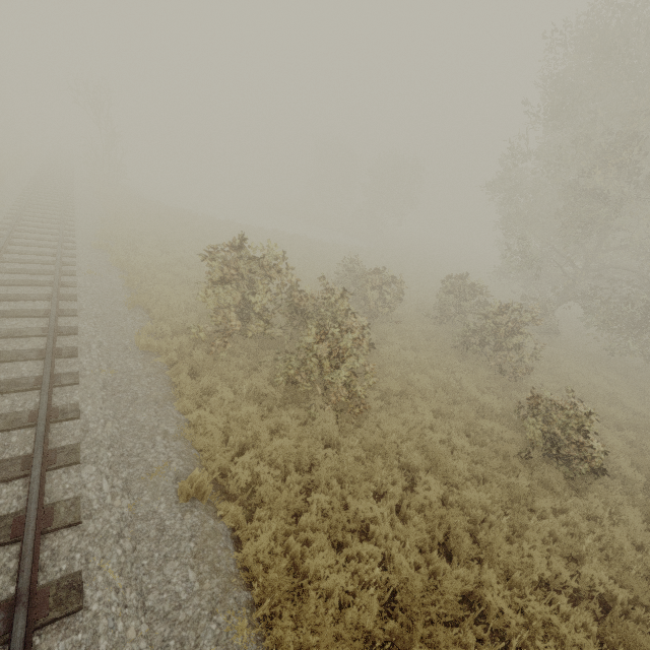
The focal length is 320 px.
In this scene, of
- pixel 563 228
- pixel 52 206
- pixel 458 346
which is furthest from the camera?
pixel 52 206

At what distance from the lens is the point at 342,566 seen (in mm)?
5188

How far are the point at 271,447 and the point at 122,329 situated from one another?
224 inches

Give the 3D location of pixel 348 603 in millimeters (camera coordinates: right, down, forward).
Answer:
(334, 3904, 4551)

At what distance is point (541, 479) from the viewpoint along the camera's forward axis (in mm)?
7887

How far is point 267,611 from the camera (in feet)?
13.7

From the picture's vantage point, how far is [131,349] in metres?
8.11

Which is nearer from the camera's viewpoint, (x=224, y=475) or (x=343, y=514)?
(x=343, y=514)

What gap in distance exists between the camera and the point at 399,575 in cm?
497

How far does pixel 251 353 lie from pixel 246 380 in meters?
1.88

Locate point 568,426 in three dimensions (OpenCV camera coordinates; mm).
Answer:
(5993, 2490, 8008)

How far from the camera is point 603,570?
20.1ft

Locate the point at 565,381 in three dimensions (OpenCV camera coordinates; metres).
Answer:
(9.82, 2.30, 13.28)

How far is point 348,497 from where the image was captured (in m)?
5.72

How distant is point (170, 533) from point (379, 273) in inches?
462

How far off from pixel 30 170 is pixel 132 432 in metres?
33.6

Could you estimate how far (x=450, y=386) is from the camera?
10.3m

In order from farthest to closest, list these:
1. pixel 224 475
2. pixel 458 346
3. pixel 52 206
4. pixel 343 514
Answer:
pixel 52 206
pixel 458 346
pixel 224 475
pixel 343 514

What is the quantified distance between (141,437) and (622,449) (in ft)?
42.0

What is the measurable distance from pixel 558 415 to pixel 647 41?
1718 centimetres

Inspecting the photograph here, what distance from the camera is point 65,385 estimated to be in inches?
247

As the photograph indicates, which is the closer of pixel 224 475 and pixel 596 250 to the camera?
pixel 224 475

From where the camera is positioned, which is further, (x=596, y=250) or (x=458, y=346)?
(x=596, y=250)
